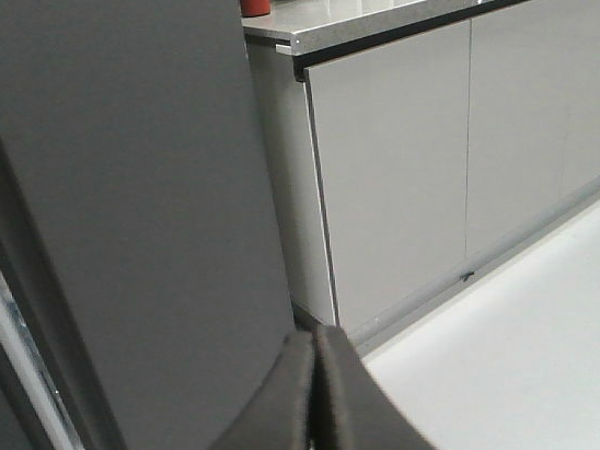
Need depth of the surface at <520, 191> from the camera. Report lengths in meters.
1.672 meters
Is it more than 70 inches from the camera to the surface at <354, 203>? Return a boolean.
False
